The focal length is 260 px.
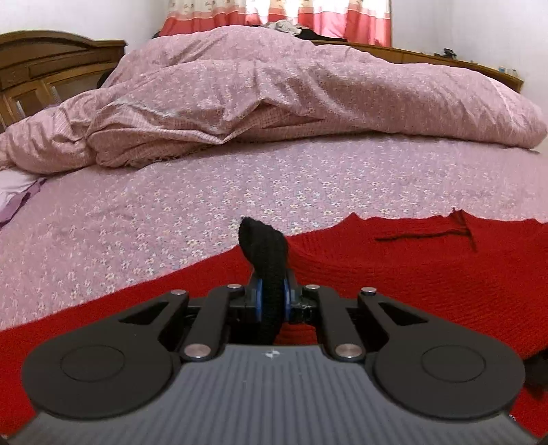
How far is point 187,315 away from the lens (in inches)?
3.39

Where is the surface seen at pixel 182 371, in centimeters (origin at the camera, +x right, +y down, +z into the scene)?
(-2.2, 3.7, 5.0)

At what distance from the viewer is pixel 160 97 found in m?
0.443

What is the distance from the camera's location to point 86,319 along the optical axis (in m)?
0.159

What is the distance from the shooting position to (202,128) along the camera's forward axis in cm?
46.5

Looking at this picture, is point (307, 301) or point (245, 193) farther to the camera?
point (245, 193)

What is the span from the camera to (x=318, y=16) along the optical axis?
192.0cm

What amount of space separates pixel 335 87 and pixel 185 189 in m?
0.339

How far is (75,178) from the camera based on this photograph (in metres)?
0.446

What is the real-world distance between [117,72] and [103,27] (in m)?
0.955

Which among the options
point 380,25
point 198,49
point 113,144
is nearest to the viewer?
point 113,144

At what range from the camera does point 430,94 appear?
44.8 centimetres

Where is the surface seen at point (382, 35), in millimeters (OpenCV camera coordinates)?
(1100, -1825, 1952)

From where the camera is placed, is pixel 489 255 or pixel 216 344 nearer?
pixel 216 344

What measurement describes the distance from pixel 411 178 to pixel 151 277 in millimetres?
378

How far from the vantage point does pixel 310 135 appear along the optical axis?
1.616 ft

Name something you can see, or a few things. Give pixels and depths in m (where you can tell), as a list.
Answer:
- bunched pink duvet (274,96): 0.426 m
- red knit sweater (411,270): 0.195 m
- purple cloth (17,198)
- wooden headboard (41,68)
- flowered bedsheet (239,191): 0.352 m

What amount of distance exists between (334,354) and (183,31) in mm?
2606
